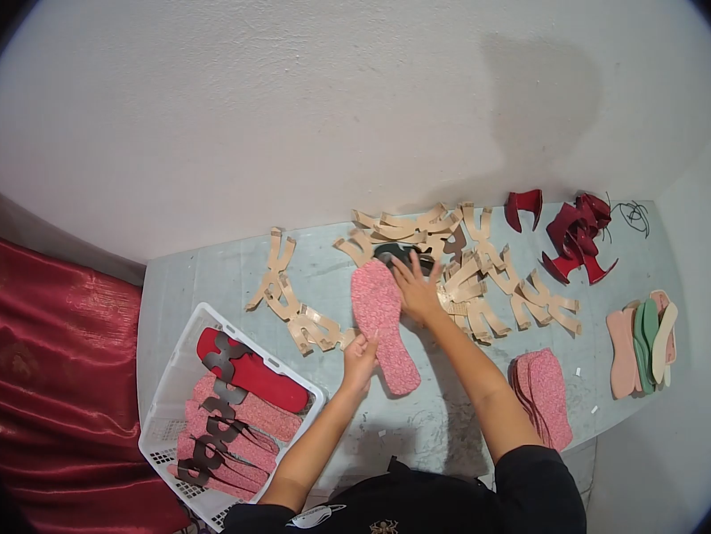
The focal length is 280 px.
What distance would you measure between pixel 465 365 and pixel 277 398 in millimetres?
338

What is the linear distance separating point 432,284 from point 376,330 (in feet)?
0.522

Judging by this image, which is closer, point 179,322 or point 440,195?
point 440,195

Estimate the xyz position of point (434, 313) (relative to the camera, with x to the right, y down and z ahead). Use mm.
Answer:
(146, 85, 488)

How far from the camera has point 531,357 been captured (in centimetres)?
46.4

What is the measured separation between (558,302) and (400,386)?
1.501ft

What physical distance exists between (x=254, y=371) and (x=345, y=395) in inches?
7.68

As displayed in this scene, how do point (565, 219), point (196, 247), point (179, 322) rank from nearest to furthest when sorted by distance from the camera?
1. point (565, 219)
2. point (179, 322)
3. point (196, 247)

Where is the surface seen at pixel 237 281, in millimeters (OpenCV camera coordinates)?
(-331, 41, 721)

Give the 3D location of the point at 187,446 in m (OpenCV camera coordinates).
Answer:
(-0.397, 0.417, 0.447)

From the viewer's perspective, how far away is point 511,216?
61.9cm

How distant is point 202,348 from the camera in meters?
0.474

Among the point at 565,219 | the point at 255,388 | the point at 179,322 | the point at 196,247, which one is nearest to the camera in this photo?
the point at 255,388

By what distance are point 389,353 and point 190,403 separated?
50.4 centimetres

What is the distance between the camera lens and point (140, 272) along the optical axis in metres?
0.794

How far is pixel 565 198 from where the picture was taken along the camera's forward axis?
0.611 m

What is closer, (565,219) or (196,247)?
(565,219)

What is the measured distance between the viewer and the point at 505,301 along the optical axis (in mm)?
584

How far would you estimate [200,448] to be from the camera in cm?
45.2

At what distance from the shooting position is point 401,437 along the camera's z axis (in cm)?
52.0

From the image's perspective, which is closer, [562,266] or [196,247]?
[562,266]

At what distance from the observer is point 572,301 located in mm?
526

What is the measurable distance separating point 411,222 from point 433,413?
1.521 feet
